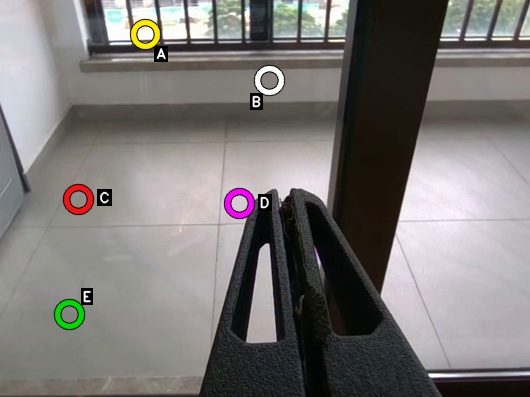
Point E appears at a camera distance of 115 cm.
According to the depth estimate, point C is 145 cm from the camera.
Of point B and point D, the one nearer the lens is point D.
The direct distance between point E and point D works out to 60 cm.
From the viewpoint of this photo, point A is 211 cm away.
